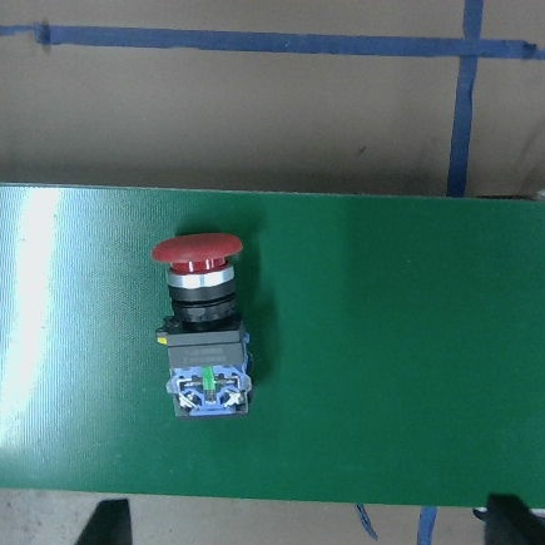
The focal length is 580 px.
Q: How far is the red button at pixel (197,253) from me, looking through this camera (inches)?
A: 9.6 inches
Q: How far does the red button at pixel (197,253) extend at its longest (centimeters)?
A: 3.5 centimeters
